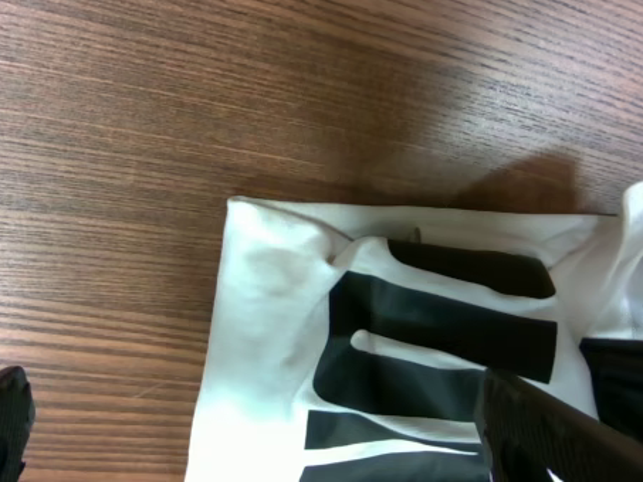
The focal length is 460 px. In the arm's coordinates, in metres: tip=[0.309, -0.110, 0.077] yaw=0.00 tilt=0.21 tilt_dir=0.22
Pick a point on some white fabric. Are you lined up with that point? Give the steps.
White fabric: pixel (620, 260)
Spot straight below the gripper: (207, 223)
Offset right in the image ≈ 0.164 m
Offset up in the image ≈ -0.015 m
Image right, in the arm's axes = (cos(yaw), sin(yaw)) = (cos(0.00), sin(0.00)) = (1.000, 0.000)
Image up, in the arm's axes = (-sin(yaw), cos(yaw)) = (0.000, 1.000)
Move = offset right * image right + offset up * image up = 0.164 * (1.000, 0.000) + (-0.015) * (0.000, 1.000) = (0.164, -0.015) m
Target = tip + move = (0.309, -0.110) + (0.164, -0.015) = (0.473, -0.125) m
Length of the move = sqrt(0.164^2 + (-0.015)^2) = 0.165 m
Lined up (within 0.02 m)? 0.165 >= 0.02, so no
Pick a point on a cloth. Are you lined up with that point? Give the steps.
Cloth: pixel (368, 318)
Spot straight below the gripper: (207, 223)
Offset right in the image ≈ 0.055 m
Offset up in the image ≈ -0.028 m
Image right, in the arm's axes = (cos(yaw), sin(yaw)) = (cos(0.00), sin(0.00)) = (1.000, 0.000)
Image up, in the arm's axes = (-sin(yaw), cos(yaw)) = (0.000, 1.000)
Move = offset right * image right + offset up * image up = 0.055 * (1.000, 0.000) + (-0.028) * (0.000, 1.000) = (0.055, -0.028) m
Target = tip + move = (0.309, -0.110) + (0.055, -0.028) = (0.364, -0.138) m
Length of the move = sqrt(0.055^2 + (-0.028)^2) = 0.062 m
Lined up (within 0.02 m)? 0.062 >= 0.02, so no
